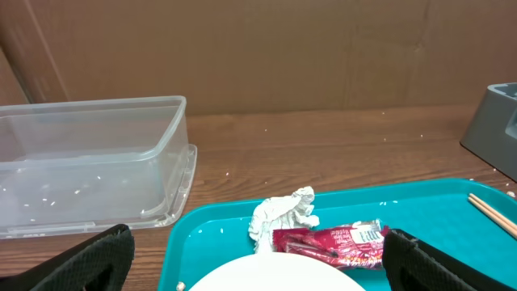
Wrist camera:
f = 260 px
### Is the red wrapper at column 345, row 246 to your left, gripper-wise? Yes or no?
No

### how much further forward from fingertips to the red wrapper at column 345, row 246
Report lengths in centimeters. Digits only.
12.9

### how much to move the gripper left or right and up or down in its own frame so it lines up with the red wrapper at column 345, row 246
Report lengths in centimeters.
right: 9.1 / down: 14.2

